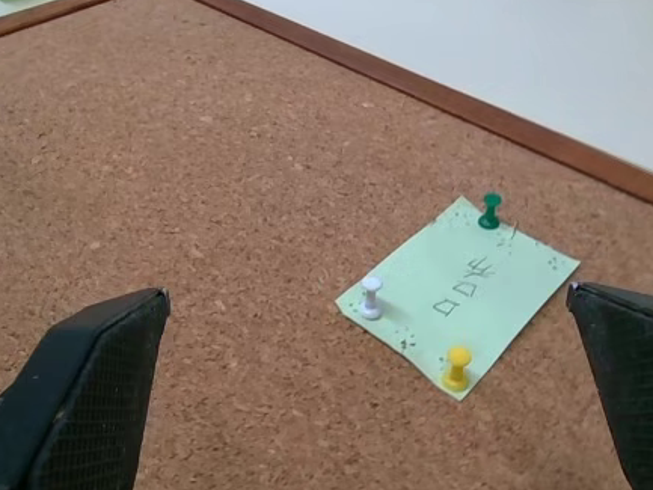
camera to the pinned green note at (457, 294) distance pls
19.4 cm
What distance separates the point at (374, 418) from the camera?
16.2 cm
Say which is more distant from the camera: the point at (267, 147) or the point at (216, 401).
The point at (267, 147)
Say the depth of the point at (56, 106).
26.7 cm
Depth reading at the point at (510, 82)?
31.3 cm
How far apart, point to point, are the point at (374, 418) and the pinned green note at (457, 294)?
5.4 cm
Estimate the distance between the camera and the point at (439, 296).
19.4 cm
